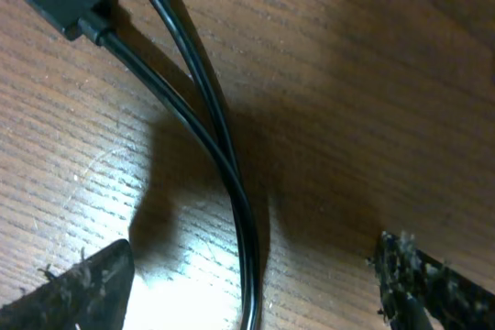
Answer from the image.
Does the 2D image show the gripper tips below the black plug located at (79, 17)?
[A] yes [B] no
[A]
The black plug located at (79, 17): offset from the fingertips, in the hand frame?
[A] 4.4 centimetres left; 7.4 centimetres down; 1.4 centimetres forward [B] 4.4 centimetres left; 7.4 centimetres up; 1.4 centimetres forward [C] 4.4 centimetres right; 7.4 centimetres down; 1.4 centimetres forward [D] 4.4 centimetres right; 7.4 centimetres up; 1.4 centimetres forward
[B]
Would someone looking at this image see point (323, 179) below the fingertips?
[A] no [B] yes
[A]
